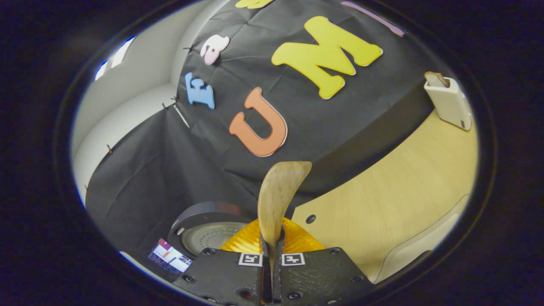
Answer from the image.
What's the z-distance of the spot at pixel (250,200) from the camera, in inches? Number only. 38.1
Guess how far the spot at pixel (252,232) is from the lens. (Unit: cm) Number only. 10.1
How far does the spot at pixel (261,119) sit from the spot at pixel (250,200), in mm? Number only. 636
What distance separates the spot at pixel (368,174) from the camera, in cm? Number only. 47.8
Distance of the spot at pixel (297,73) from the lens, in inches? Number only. 16.6
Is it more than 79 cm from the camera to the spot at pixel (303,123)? nope
